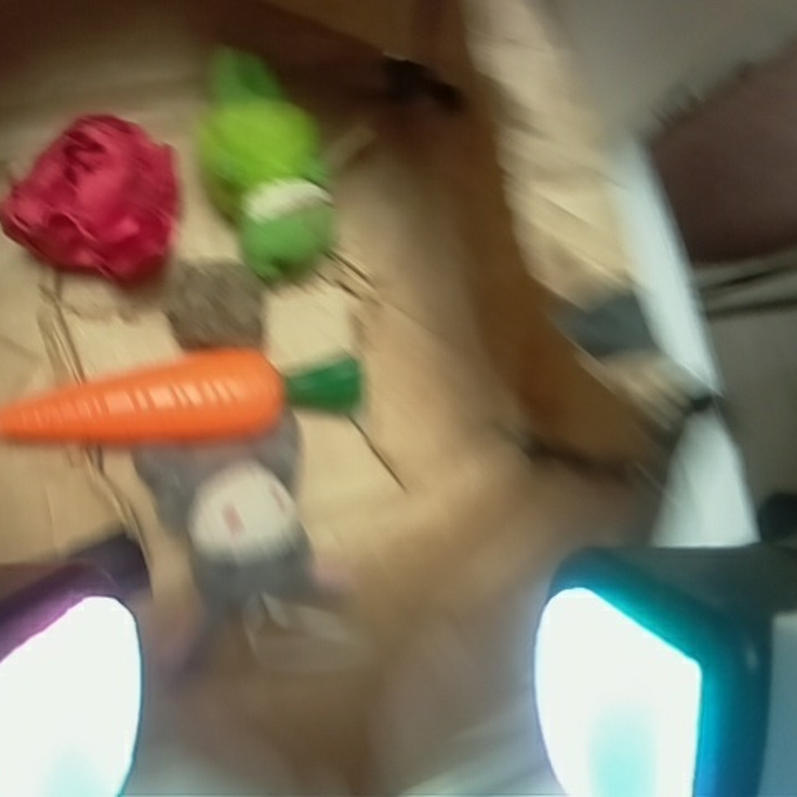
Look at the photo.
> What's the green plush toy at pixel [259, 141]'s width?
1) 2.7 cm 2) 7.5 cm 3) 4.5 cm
3)
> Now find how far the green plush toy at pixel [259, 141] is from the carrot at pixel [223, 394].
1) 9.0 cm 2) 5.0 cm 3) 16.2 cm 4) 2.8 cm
1)
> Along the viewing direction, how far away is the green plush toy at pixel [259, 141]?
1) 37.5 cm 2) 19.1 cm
2)
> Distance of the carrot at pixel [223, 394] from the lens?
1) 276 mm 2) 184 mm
2)
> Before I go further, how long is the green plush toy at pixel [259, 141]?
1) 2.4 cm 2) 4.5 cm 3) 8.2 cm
3)
